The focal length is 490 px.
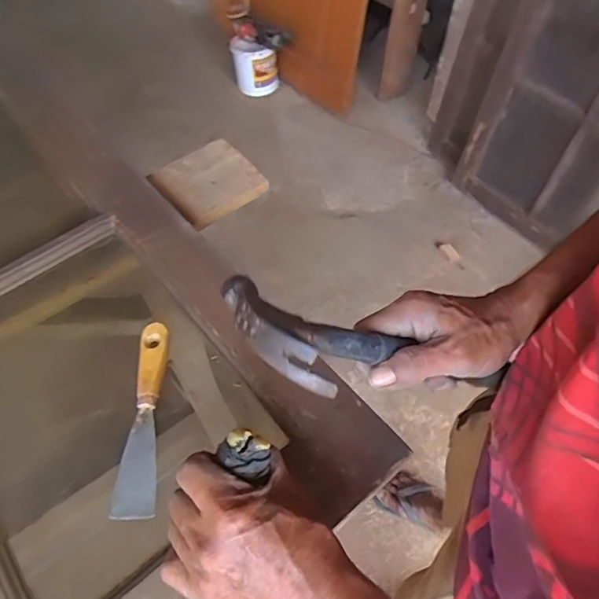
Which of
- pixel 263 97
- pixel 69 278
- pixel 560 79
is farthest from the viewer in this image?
pixel 263 97

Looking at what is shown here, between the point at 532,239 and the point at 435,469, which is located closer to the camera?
the point at 435,469

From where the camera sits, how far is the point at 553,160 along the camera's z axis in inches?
61.08

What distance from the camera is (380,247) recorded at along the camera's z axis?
163.4 centimetres

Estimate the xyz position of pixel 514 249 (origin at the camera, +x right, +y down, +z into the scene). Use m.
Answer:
(0.702, -0.163, 1.592)

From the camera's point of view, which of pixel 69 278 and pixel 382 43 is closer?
pixel 69 278

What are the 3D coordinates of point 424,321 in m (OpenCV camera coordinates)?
(0.094, 0.017, 0.365)

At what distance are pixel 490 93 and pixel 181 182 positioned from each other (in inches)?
49.96

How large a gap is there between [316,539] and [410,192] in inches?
64.32

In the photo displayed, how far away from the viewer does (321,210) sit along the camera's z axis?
1728mm

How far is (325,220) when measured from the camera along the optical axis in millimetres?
1690

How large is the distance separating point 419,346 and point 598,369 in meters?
0.123

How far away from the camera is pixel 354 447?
410mm

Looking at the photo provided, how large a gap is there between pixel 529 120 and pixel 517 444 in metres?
1.448

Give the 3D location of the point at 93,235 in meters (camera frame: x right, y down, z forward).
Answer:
(-0.230, -0.072, 0.545)

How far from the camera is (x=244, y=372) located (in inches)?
17.66

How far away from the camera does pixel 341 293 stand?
4.990ft

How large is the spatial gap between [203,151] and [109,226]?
182 millimetres

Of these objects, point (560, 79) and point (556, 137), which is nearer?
point (560, 79)

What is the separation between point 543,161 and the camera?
1563 millimetres

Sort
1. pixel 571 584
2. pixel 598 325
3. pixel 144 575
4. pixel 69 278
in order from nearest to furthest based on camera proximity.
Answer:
pixel 598 325 → pixel 571 584 → pixel 144 575 → pixel 69 278

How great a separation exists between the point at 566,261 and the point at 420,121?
1.780 metres

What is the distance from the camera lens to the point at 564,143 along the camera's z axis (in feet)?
4.996
